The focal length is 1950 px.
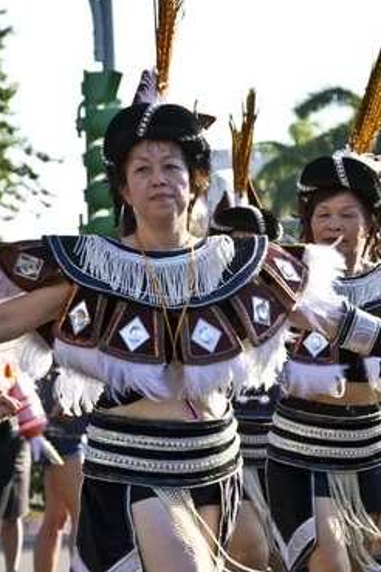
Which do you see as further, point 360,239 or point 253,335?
point 360,239

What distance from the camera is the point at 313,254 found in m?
6.66

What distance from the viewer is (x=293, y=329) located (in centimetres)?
811

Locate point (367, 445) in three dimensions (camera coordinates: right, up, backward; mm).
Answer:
(708, -637, -7785)

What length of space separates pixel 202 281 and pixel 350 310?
681 mm

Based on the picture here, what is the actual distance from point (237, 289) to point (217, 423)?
0.44 metres

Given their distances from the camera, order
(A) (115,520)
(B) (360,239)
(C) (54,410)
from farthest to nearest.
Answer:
1. (C) (54,410)
2. (B) (360,239)
3. (A) (115,520)

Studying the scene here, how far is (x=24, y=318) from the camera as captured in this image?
6.27 metres

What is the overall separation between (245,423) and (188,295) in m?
3.56

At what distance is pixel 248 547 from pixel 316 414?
1.19 m

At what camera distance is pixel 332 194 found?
7938 millimetres

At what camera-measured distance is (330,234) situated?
7.89 meters

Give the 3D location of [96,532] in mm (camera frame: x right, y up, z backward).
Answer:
(-293, -771, -6110)

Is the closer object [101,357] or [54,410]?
[101,357]

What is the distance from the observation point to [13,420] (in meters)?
11.4

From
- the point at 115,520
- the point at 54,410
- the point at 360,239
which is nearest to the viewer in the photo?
the point at 115,520

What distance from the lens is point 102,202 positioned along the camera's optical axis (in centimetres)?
1426

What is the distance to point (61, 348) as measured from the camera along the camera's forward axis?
6.18 meters

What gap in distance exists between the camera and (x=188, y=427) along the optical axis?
20.1ft

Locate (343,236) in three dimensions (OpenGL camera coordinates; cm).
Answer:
(62, 20, -790)

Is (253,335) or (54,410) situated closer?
(253,335)

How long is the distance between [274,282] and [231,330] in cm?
28

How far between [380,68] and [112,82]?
6.47 metres
